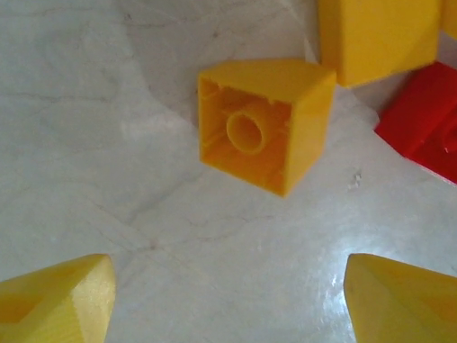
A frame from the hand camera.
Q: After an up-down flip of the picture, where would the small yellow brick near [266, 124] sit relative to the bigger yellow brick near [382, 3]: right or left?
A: Left.
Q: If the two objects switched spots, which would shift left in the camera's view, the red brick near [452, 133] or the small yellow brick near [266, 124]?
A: The red brick.
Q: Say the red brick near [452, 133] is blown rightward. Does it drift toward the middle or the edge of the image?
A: The edge.
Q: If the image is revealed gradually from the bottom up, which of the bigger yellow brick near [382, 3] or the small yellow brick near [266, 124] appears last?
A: The bigger yellow brick.
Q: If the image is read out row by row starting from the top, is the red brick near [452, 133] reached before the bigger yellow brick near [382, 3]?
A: No.
